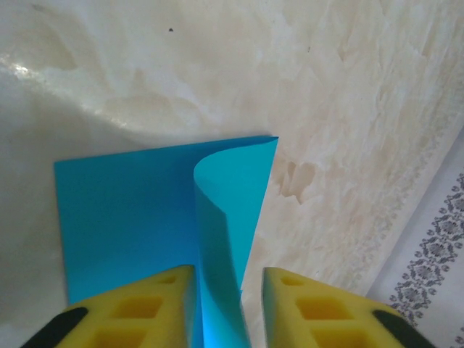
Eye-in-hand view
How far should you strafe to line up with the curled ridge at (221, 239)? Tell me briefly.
Something like 0.3cm left.
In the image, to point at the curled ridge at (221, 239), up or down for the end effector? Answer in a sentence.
Camera frame says up.
